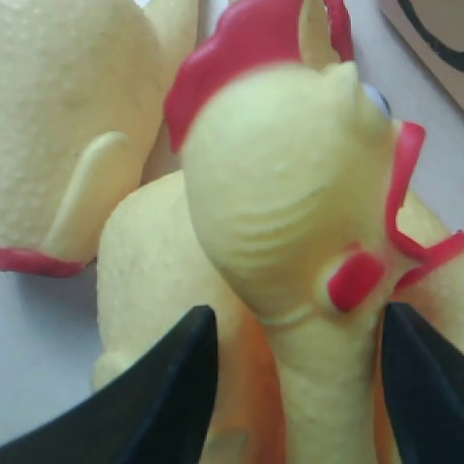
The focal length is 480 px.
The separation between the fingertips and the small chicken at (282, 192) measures 4.3 centimetres.
